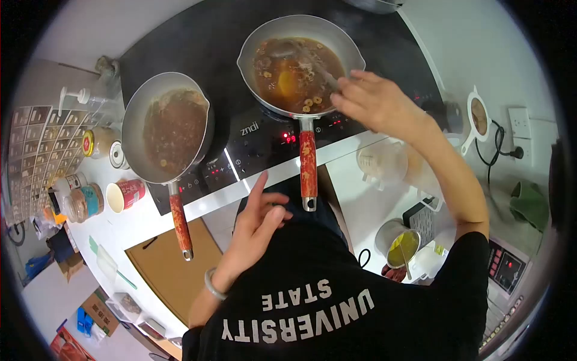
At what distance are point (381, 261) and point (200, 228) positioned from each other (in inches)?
44.74

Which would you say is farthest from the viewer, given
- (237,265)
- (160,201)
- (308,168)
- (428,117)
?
(160,201)

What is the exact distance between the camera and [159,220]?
567 mm

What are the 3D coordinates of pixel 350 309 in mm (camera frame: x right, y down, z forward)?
(76, 138, 165)

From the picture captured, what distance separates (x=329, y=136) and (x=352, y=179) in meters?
0.17

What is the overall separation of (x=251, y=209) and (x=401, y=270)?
674 mm

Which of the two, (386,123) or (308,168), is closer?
(386,123)

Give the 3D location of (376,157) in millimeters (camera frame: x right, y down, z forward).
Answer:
(273, -86, 487)

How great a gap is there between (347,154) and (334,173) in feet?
0.20

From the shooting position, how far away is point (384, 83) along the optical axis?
181 mm

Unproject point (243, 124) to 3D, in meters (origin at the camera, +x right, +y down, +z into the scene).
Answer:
(-0.082, -0.130, 0.365)

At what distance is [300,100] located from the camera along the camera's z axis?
0.35 meters

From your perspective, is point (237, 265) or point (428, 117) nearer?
point (428, 117)

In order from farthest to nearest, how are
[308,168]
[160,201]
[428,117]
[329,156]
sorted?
[329,156], [160,201], [308,168], [428,117]

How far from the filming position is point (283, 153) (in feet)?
1.28

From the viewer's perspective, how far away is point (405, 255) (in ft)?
1.63

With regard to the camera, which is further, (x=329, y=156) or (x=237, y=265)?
(x=329, y=156)

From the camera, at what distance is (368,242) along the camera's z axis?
1.815 ft

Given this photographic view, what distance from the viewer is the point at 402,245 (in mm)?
523

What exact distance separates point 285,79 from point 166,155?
1.006 ft

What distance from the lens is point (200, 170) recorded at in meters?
0.38

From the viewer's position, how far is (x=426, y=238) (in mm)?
518

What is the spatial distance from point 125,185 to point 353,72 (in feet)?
1.90
